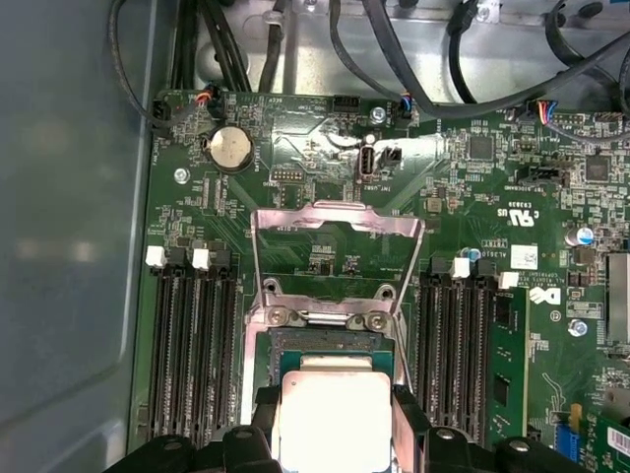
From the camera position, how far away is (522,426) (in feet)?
0.50

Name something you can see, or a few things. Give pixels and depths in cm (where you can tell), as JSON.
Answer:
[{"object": "hinged metal load plate", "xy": [338, 223]}, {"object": "open socket", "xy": [329, 346], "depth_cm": 15.7}, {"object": "green motherboard", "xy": [295, 139], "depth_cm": 19.2}]

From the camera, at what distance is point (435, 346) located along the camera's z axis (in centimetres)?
18.2

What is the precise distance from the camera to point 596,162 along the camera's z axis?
0.19 m

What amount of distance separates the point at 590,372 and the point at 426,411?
0.265 ft

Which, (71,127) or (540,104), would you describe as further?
(540,104)

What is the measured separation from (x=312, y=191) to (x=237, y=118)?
5.2cm

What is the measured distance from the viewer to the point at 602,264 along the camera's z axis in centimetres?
18.8

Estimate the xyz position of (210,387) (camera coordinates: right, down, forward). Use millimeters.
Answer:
(-48, 69, 182)

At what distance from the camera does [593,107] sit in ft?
0.68

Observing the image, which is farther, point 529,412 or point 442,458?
point 529,412

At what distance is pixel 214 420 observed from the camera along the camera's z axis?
0.593 ft

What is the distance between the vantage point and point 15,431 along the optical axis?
0.378ft

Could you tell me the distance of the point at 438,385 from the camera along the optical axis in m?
0.18

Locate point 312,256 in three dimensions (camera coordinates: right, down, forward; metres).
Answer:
(0.000, 0.008, 0.188)

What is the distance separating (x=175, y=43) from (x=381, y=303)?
0.17 meters

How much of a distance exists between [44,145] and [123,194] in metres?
0.05

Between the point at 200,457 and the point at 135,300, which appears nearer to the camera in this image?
the point at 200,457
